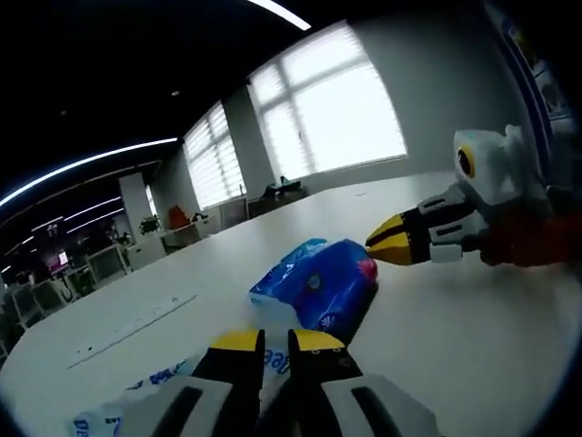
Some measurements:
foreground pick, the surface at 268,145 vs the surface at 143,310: The surface at 143,310
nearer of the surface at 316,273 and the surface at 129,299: The surface at 316,273
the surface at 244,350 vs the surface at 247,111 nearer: The surface at 244,350
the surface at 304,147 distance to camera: 2.480 metres
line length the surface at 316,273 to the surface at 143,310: 0.347 metres
